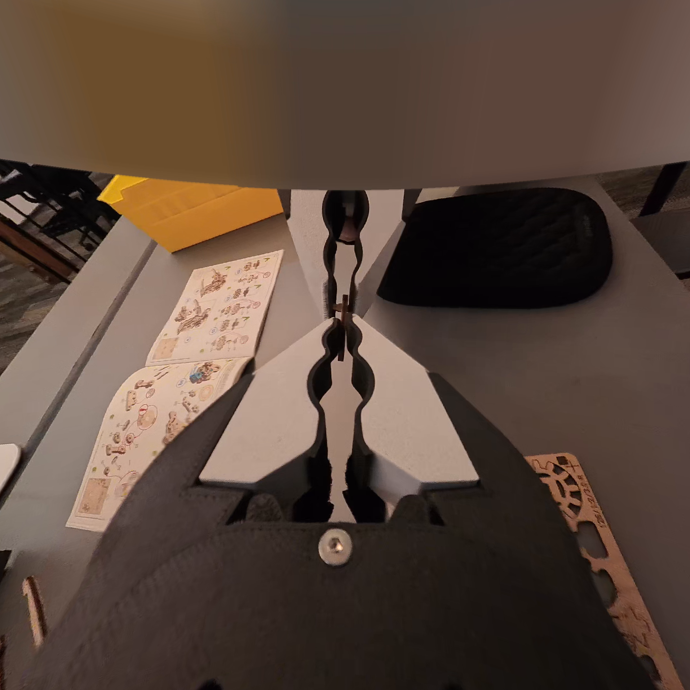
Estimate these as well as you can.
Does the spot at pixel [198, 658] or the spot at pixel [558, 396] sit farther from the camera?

The spot at pixel [558, 396]

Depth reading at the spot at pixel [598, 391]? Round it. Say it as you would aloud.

Eighteen centimetres

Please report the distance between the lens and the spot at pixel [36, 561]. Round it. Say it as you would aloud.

Twenty-three centimetres

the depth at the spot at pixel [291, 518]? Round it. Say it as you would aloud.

Nineteen centimetres

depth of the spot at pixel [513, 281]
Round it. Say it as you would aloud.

Twenty-one centimetres

